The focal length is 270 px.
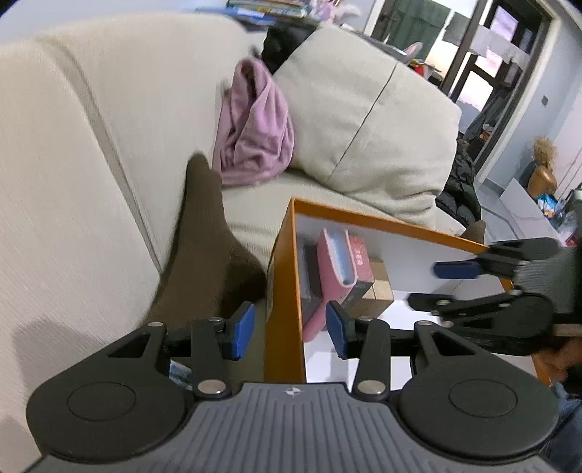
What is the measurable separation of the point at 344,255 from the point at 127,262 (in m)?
0.196

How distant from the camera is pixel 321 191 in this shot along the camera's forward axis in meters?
0.433

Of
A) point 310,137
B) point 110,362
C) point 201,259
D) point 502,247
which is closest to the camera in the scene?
point 110,362

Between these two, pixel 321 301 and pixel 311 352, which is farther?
pixel 311 352

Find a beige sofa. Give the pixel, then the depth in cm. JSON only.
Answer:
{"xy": [73, 163], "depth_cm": 15.6}

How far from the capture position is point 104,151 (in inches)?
7.31

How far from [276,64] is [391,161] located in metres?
0.347

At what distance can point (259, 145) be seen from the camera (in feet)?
1.219

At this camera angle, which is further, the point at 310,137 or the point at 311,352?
the point at 310,137

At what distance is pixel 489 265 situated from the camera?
0.588 ft

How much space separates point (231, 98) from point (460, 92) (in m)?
3.497

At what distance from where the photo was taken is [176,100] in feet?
0.900

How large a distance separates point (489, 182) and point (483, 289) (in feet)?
8.908

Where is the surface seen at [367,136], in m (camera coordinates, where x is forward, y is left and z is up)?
(0.413, -0.124, 0.181)

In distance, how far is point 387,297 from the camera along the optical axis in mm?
245

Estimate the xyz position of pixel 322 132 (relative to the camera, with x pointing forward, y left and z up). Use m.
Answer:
(0.407, -0.048, 0.182)

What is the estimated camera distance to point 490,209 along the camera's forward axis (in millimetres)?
1850

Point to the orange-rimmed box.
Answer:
(282, 290)

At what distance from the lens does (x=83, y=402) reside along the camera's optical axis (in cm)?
4.4
